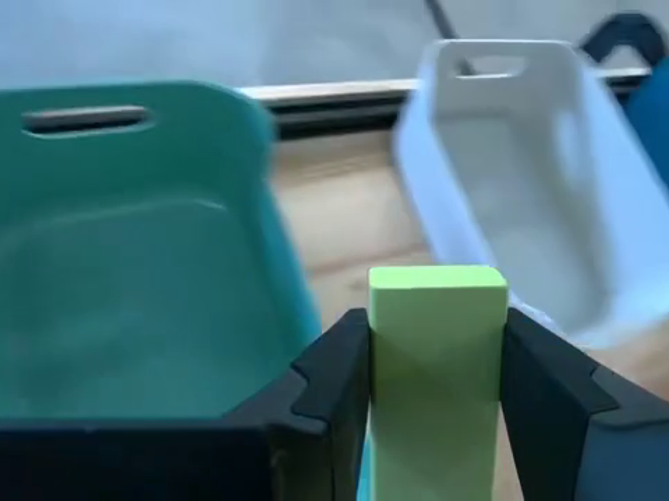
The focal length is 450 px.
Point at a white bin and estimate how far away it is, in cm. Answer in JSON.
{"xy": [535, 188], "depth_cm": 35.8}
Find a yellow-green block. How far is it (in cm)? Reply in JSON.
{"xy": [436, 313], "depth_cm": 9.1}
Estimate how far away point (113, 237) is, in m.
0.23
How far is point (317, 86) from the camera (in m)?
0.31
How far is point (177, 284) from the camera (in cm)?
23.5
